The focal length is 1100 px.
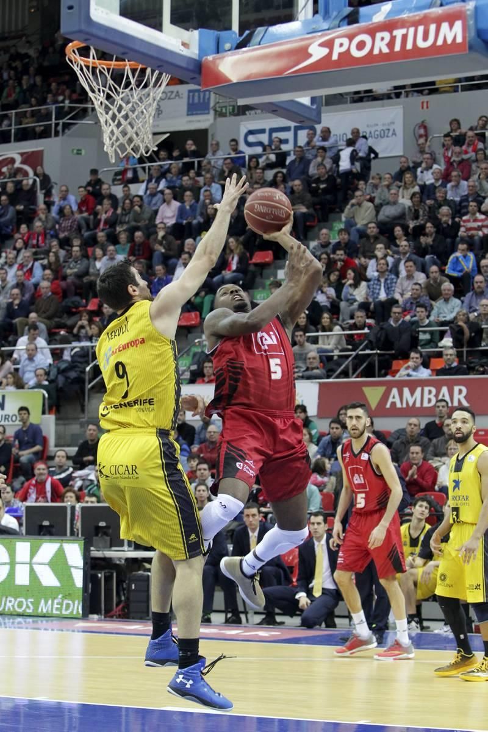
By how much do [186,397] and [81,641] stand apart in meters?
4.25

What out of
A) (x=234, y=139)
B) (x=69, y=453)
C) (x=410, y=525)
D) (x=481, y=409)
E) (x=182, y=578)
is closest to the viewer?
(x=182, y=578)

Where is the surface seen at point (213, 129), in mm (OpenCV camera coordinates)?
(-642, -5034, 23375)

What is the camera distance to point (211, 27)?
28.0 feet

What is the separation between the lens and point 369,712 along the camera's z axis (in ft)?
20.1

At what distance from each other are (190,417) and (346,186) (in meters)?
5.86

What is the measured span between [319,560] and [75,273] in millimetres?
10138

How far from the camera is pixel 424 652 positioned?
9.81 m

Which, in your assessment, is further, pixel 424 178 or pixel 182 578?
pixel 424 178

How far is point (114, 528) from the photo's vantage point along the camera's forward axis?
1277 cm

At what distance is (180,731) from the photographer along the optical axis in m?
5.53

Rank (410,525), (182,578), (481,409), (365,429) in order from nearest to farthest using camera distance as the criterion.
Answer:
(182,578) → (365,429) → (410,525) → (481,409)

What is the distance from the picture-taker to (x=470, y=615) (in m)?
11.2

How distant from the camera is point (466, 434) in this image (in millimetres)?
8312

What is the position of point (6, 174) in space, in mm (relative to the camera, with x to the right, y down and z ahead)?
(-5438, -4384, 25156)

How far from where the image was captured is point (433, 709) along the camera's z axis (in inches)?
249

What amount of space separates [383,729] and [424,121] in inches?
658

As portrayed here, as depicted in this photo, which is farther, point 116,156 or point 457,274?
point 116,156

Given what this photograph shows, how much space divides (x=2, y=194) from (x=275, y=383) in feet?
61.2

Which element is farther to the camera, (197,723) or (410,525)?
(410,525)

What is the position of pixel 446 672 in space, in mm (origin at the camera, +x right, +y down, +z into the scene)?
(1501, 2270, 8133)

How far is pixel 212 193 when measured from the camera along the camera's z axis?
66.0 ft

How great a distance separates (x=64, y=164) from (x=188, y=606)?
20.8 meters
